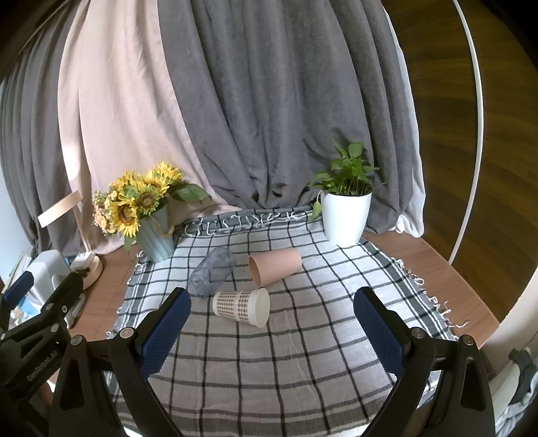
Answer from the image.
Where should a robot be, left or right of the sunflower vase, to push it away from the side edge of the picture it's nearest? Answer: Left.
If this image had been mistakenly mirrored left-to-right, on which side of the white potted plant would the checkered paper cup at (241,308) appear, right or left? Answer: Right.
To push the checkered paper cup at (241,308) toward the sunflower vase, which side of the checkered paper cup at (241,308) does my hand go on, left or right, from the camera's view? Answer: Right.
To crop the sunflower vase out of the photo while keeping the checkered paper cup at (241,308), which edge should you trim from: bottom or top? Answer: Top.
